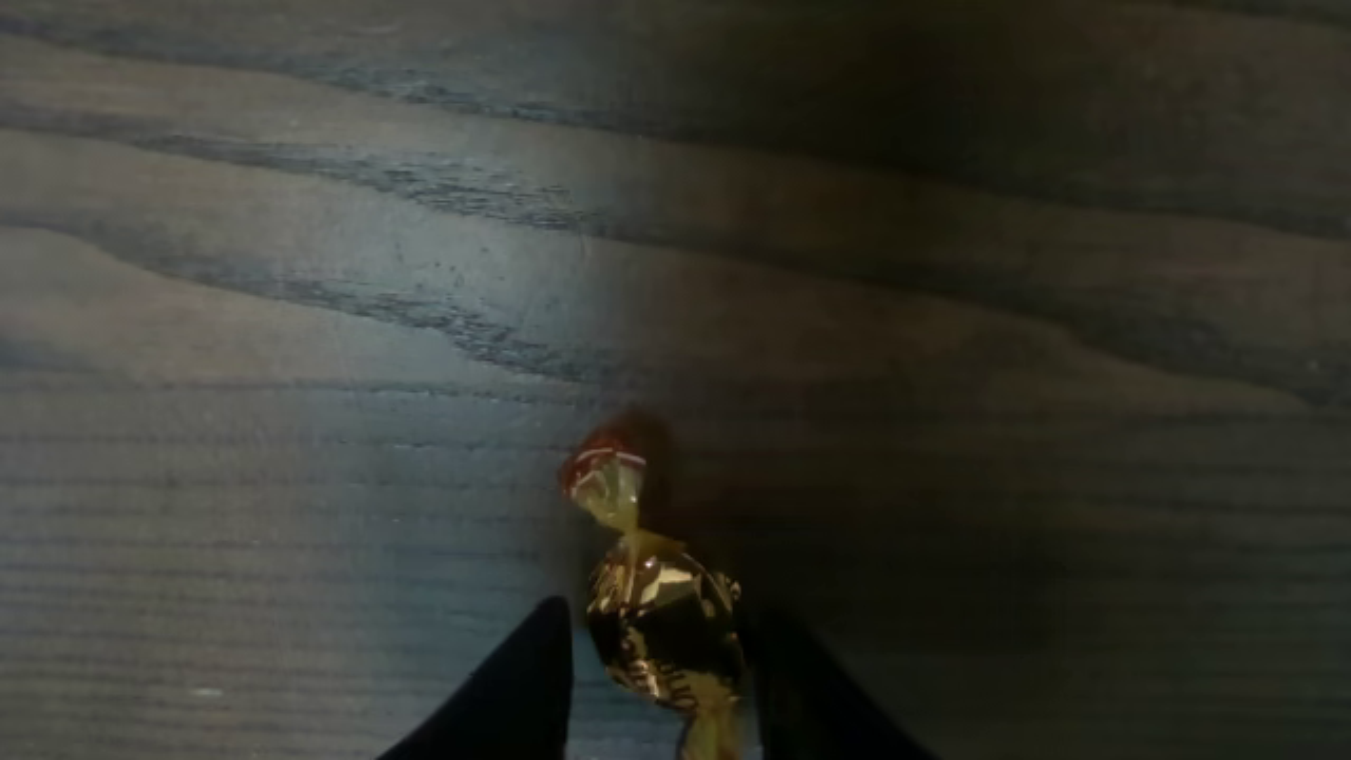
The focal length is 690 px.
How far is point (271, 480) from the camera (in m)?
0.105
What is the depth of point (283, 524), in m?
0.106
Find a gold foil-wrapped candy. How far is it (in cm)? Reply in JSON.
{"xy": [663, 602], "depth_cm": 9.2}
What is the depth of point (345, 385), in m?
0.101
